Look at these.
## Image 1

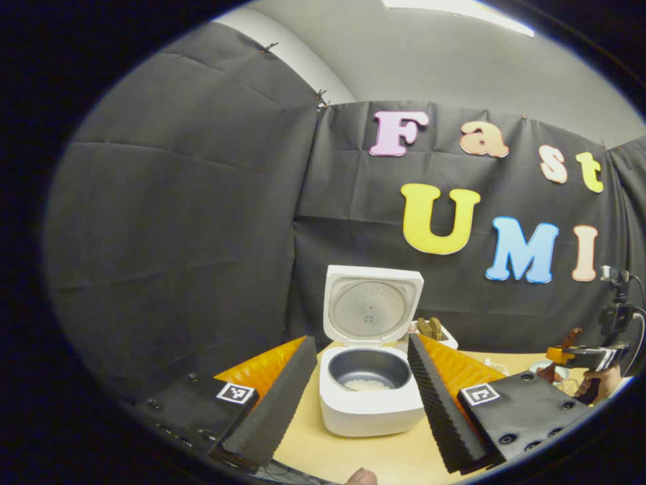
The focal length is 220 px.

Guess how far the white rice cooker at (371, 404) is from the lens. 0.285 m.
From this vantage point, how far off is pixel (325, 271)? 1.066 m.
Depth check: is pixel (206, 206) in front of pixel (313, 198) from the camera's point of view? Yes.
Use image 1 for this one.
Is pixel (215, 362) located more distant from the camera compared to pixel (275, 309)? No.
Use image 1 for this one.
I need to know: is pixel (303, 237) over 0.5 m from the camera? Yes.
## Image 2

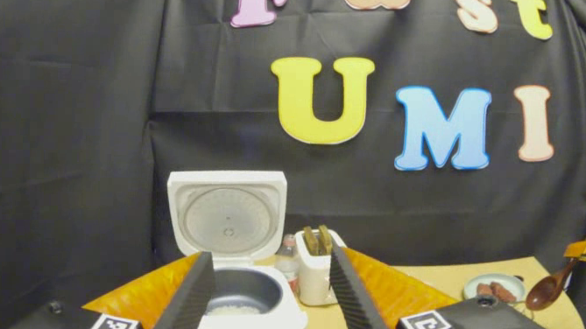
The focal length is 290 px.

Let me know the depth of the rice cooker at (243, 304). 0.625 m.
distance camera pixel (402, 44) 0.865 m.
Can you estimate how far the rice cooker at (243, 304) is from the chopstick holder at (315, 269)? 0.209 m.
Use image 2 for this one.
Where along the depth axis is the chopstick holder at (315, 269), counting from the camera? 0.664 m.
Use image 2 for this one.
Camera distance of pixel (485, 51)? 0.784 m.
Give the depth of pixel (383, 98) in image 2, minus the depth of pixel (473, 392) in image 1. 0.863 m.
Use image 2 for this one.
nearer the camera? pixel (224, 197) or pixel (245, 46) Pixel (224, 197).
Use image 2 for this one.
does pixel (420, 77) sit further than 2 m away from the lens No.
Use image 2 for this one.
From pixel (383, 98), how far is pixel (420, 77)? 0.165 m.
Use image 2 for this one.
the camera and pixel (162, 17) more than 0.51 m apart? Yes.
